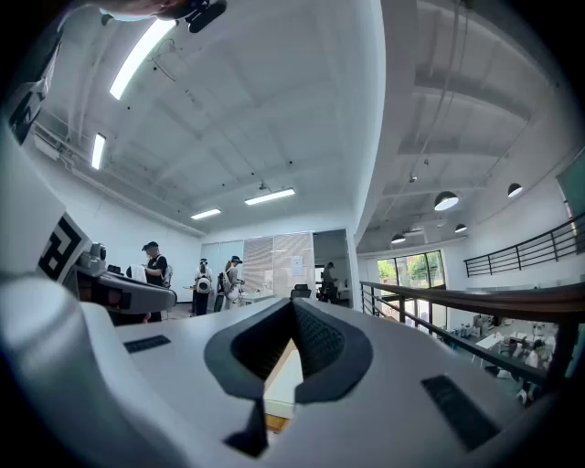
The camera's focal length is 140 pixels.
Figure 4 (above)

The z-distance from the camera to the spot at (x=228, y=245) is 4.28 metres.
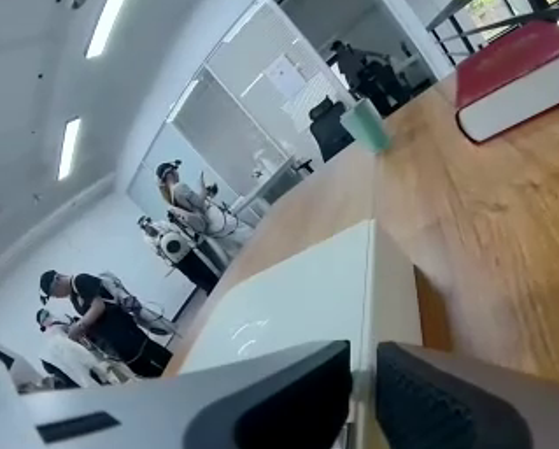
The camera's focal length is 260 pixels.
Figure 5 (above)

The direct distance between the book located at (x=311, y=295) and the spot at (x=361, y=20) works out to 5.28 metres.
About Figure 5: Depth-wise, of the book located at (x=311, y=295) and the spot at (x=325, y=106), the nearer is the book located at (x=311, y=295).
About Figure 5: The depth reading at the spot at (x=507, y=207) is 0.15 metres.
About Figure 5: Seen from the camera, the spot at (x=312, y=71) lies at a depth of 2.53 metres.
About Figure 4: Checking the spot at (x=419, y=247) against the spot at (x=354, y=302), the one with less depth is the spot at (x=354, y=302).
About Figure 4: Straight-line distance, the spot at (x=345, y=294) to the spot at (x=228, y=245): 4.73 metres.
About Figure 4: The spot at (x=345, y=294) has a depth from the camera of 4.91 metres.
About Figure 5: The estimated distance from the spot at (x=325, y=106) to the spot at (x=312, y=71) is 0.41 metres.
